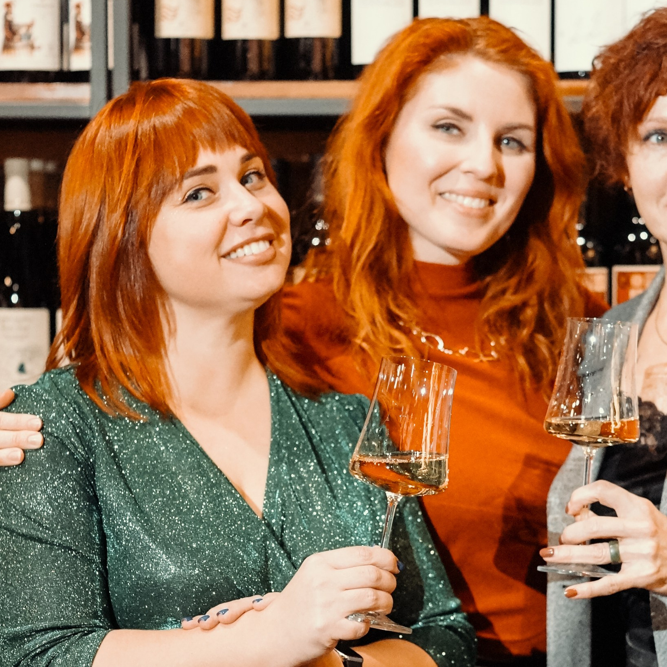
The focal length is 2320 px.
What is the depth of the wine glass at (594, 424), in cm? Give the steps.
Edge pixels: (596, 318), (585, 580)
Real size ≈ 22.9 cm
Size in the image = sqrt((596 - 585)^2 + (580 - 318)^2) = 262 px
Distance = focal length * real size / size in the image = 2320 * 22.9 / 262 = 202.8 cm
